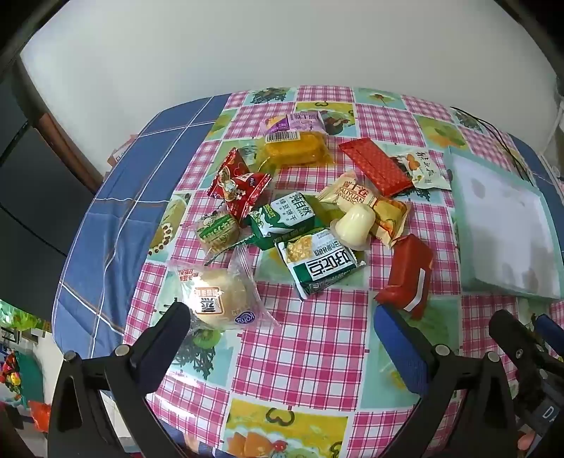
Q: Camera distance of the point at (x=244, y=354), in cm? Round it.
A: 19
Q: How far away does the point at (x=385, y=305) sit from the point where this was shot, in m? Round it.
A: 0.10
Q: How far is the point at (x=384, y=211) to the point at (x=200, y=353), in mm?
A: 245
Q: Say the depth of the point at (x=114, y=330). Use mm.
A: 219
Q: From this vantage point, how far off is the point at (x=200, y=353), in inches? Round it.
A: 8
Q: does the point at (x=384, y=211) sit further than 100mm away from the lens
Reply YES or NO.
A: YES
